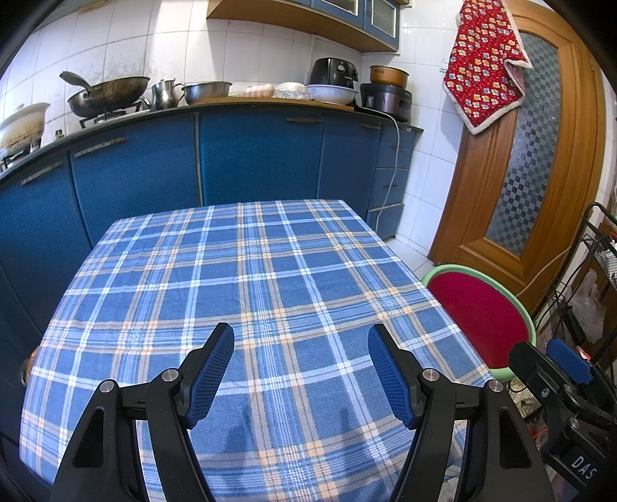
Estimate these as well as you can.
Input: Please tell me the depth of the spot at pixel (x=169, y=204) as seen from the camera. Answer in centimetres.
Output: 60.0
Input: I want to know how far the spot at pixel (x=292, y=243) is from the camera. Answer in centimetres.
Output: 38.6
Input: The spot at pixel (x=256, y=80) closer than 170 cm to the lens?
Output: yep
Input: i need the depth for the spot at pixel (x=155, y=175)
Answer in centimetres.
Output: 53.0
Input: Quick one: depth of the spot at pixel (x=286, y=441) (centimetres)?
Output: 14.9
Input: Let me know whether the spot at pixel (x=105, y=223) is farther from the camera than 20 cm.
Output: yep
